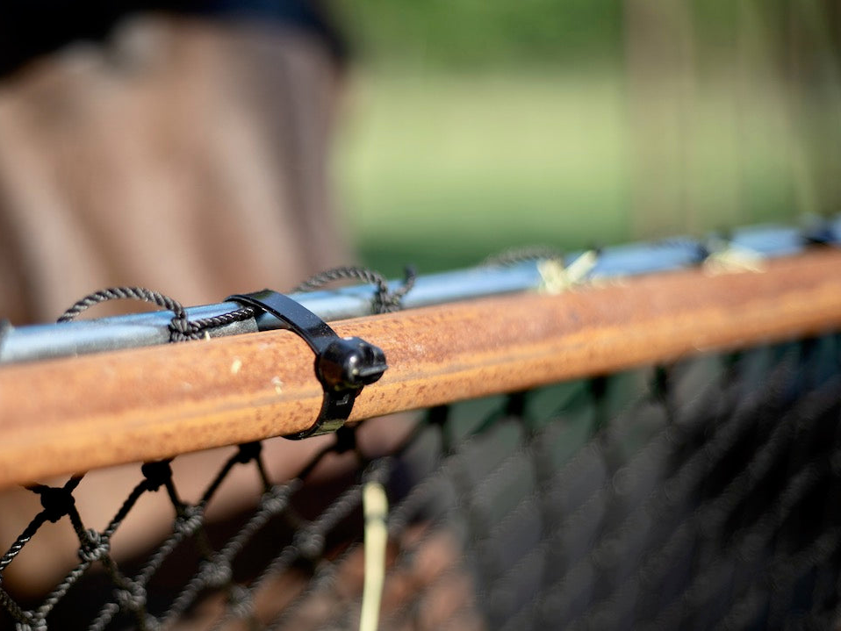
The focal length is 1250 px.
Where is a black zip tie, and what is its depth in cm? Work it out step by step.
Position in the image: (327, 360)
Opposite edges: (270, 290), (355, 398)
Size in pixels = √((355 - 270)² + (398 - 290)²) = 137 px
Physical size ≈ 5.0 cm
Depth = focal length · physical size / size in pixels = 1250 · 5.0 / 137 = 45.6 cm
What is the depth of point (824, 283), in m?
0.626
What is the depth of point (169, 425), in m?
0.432
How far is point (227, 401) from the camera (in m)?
0.441
